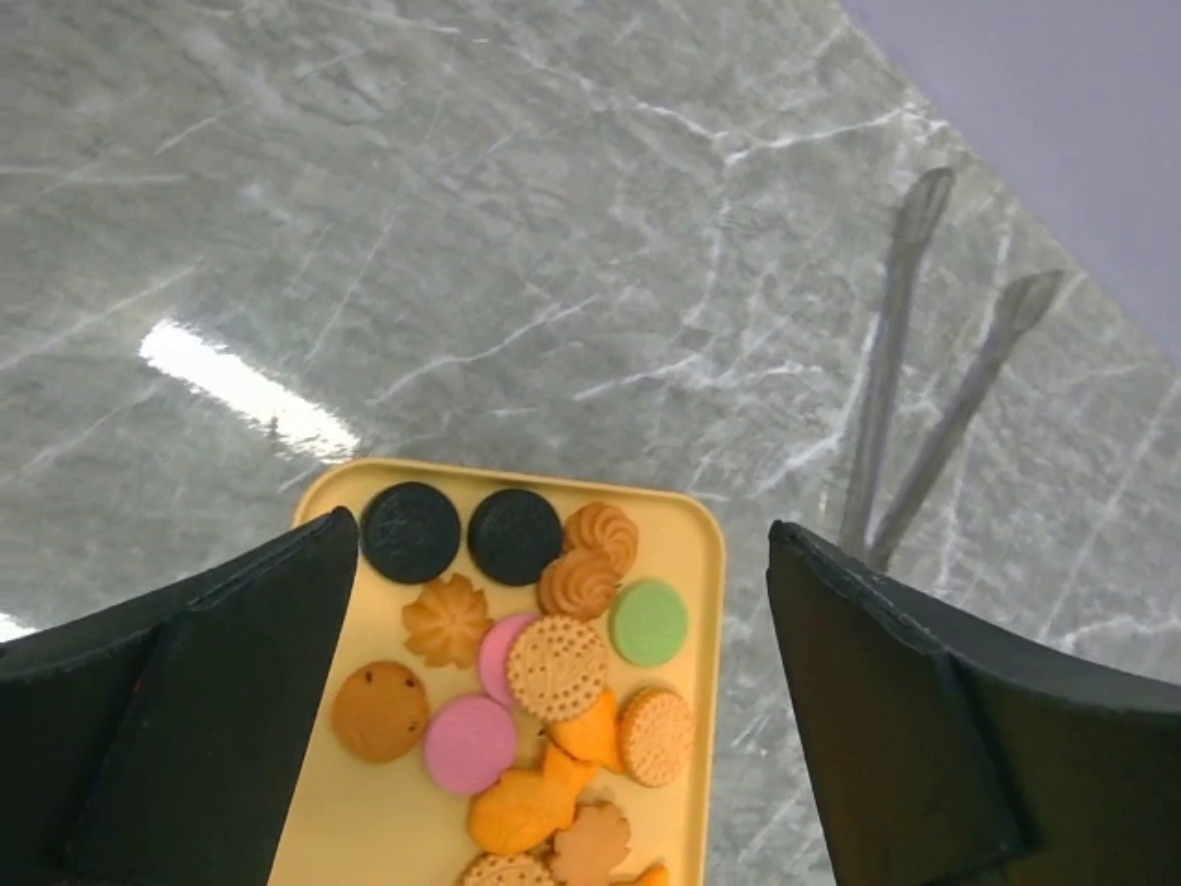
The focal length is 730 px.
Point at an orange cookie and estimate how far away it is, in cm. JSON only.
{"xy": [379, 709], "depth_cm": 31.9}
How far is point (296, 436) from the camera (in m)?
0.322
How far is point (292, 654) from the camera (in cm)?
11.9
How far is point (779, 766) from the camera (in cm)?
41.6
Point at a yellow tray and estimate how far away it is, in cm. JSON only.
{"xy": [366, 826], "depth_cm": 31.8}
